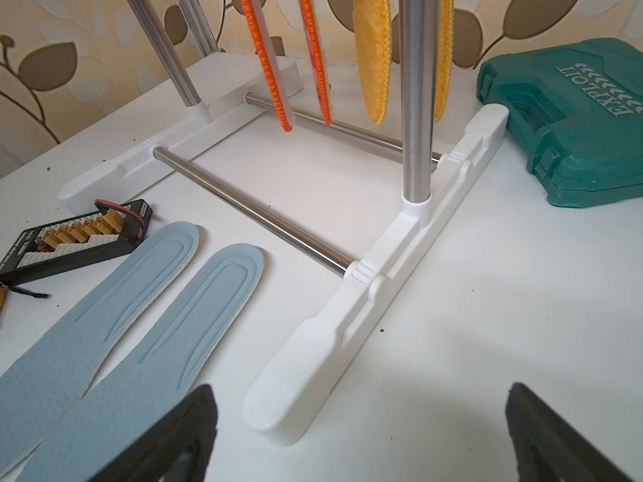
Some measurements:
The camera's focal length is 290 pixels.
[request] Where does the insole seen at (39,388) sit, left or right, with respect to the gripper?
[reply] Left.
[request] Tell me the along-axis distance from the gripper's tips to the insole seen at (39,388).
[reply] Approximately 4.1 inches.
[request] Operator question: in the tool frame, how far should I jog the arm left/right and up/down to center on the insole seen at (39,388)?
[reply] 10.7 inches left and 5.1 inches down.
